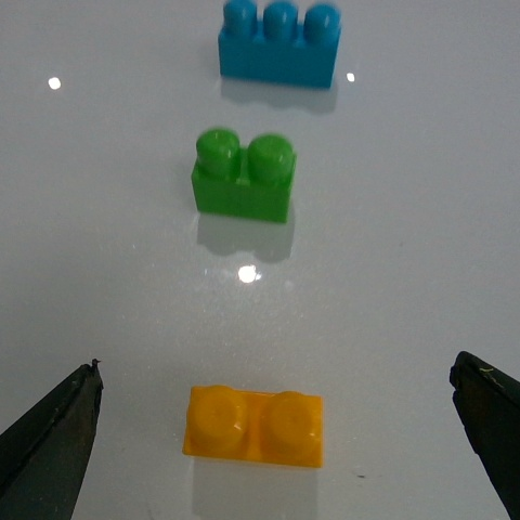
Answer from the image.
Physically, the yellow block is about 6 cm in length.
The yellow block measures 3 cm across.
Looking through the camera, the green two-stud brick at column 244, row 177 is about 27 cm away.
The camera's distance to the yellow block comes out to 19 cm.
In this image, the depth of the blue three-stud brick at column 280, row 44 is roughly 34 cm.
